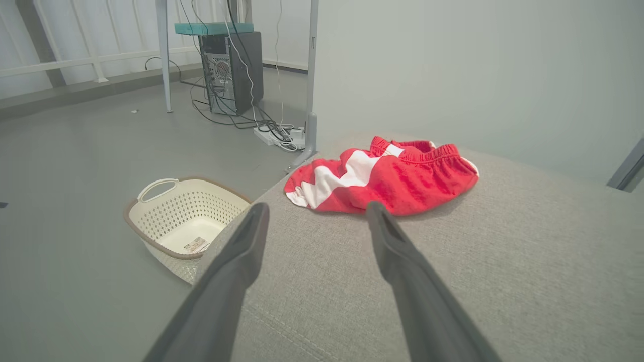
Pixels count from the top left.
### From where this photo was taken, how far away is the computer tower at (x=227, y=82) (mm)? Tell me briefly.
1523 millimeters from the camera.

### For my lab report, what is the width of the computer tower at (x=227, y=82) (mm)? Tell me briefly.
My estimate is 367 millimeters.

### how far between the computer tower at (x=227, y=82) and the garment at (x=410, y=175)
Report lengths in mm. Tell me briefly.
Somewhere around 1513 millimeters.

